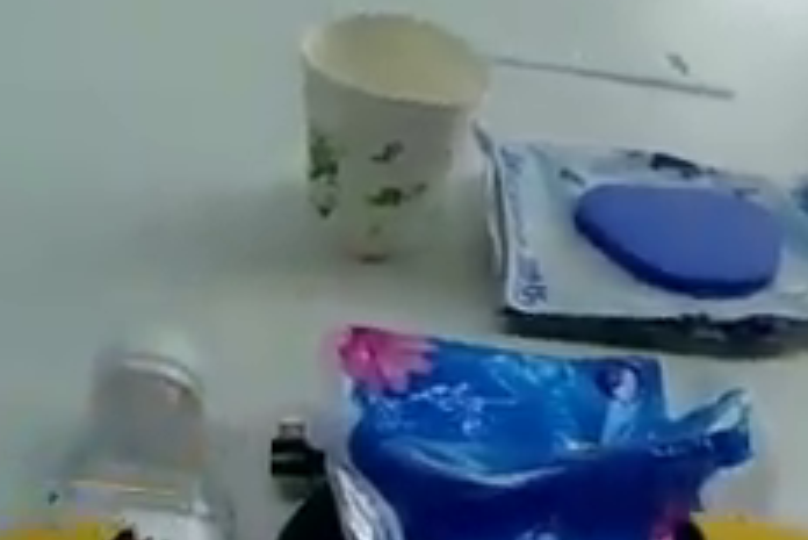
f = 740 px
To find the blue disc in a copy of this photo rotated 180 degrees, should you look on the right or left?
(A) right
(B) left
(B) left
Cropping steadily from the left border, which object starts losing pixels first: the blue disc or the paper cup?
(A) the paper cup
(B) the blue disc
(A) the paper cup
